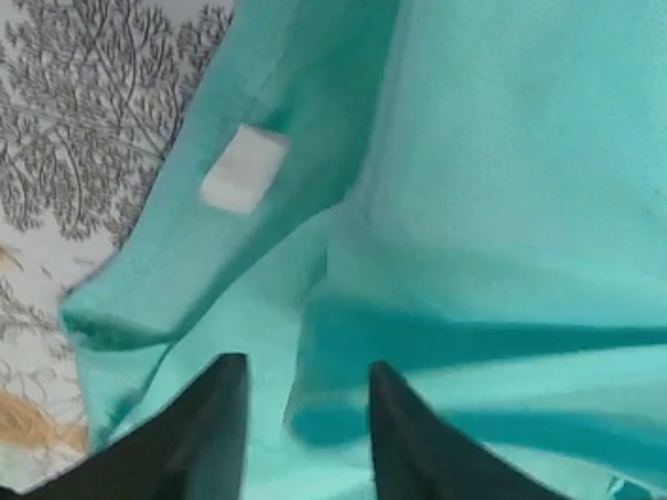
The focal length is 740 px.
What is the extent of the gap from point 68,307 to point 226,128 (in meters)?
0.089

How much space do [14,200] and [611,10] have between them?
15.6 centimetres

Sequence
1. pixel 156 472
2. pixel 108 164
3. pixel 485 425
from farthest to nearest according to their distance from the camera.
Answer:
pixel 485 425 > pixel 108 164 > pixel 156 472

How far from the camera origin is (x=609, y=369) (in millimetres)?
213

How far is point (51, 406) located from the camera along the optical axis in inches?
10.52

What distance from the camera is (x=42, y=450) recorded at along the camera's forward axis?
0.289 meters

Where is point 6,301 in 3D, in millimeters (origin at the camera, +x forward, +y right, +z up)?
(231, -104, -16)

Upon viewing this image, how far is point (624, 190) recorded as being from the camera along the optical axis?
176 millimetres

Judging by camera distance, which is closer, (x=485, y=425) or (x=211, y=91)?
(x=211, y=91)

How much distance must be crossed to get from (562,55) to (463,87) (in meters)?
0.021

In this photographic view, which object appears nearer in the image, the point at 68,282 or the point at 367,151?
the point at 367,151

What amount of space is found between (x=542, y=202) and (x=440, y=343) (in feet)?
0.164

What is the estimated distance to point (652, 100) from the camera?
0.161 metres

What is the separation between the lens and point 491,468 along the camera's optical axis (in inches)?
3.45

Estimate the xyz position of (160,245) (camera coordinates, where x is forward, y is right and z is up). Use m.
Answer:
(0.207, -0.049, 0.001)

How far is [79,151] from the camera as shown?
7.40 inches

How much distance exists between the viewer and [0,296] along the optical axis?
0.229 m

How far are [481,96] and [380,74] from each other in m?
0.023

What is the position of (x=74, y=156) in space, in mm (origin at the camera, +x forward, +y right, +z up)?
(190, -67, 24)

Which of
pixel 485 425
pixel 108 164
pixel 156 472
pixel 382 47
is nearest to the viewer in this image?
pixel 156 472

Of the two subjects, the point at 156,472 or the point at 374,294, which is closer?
the point at 156,472

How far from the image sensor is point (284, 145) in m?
0.180
